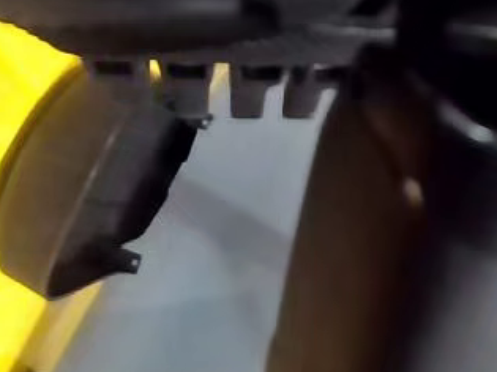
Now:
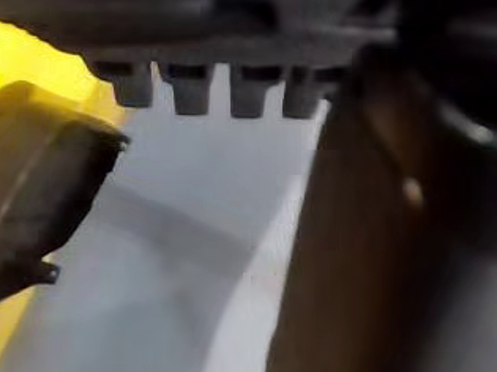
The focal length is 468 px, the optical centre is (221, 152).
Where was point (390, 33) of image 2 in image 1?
on the gripper
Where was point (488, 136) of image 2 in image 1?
on the gripper
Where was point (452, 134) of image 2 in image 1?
on the gripper
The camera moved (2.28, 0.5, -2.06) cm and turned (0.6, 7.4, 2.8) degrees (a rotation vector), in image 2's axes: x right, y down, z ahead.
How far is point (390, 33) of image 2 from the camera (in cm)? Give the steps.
Same point in image 1: it moves with the camera, so can't triangulate
Depth by eye ~ 6.1 cm
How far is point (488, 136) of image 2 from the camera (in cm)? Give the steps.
Same point in image 1: it moves with the camera, so can't triangulate
Depth by eye ~ 4.5 cm
